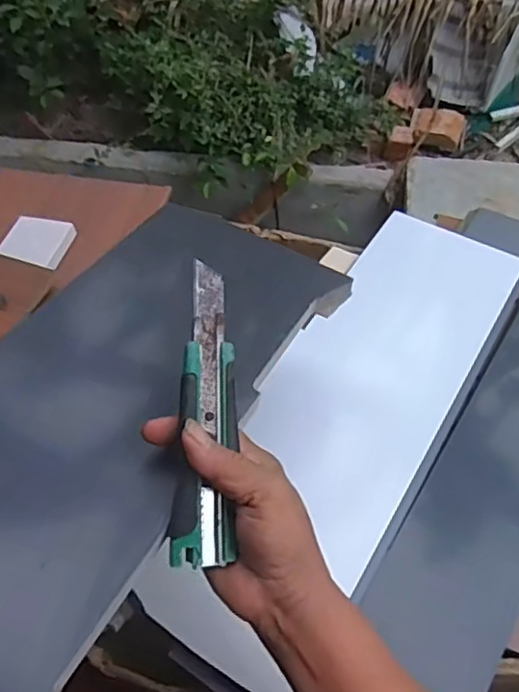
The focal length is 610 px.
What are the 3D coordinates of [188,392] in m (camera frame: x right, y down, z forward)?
(-0.040, 0.026, 0.343)

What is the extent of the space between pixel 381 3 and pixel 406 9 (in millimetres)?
79

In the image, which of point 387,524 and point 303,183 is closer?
point 387,524

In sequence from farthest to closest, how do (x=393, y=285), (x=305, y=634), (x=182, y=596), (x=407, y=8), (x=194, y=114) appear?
(x=407, y=8)
(x=194, y=114)
(x=393, y=285)
(x=182, y=596)
(x=305, y=634)

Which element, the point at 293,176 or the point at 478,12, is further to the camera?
the point at 478,12

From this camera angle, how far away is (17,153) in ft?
5.891

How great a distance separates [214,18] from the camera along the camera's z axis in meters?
1.715

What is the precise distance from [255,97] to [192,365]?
143.0 centimetres

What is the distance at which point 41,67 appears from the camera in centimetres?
167.2

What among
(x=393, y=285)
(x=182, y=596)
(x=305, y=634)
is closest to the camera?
(x=305, y=634)

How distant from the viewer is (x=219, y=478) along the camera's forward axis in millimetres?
326

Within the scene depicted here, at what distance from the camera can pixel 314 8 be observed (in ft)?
6.035

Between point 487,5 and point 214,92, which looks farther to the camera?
point 487,5

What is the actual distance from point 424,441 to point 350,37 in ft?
5.636

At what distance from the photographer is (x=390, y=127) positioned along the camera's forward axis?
5.941ft

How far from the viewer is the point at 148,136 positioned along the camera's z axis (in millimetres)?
1730

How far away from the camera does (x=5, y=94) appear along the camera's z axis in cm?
181.1

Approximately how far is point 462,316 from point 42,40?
1.562 m

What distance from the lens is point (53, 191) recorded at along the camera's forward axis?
78.7cm

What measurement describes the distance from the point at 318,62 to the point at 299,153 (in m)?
0.407

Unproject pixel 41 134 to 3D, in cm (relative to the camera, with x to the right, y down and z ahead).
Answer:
(-67.5, -65.5, 186.8)

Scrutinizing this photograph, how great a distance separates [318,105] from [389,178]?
292mm

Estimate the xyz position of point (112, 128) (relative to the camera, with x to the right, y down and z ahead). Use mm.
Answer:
(-471, -693, 1923)
